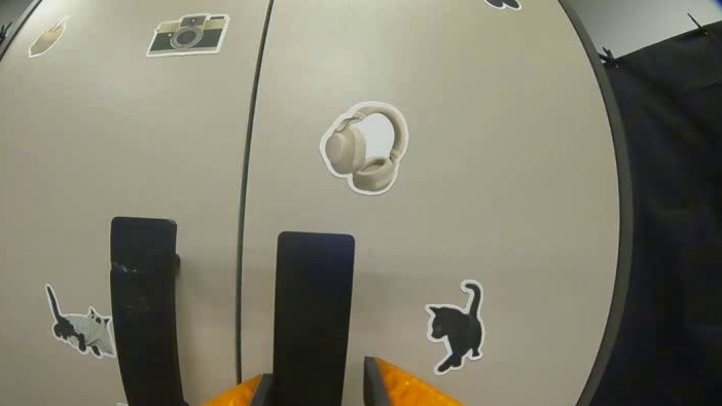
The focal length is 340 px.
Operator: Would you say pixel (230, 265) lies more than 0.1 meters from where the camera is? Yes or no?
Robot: yes
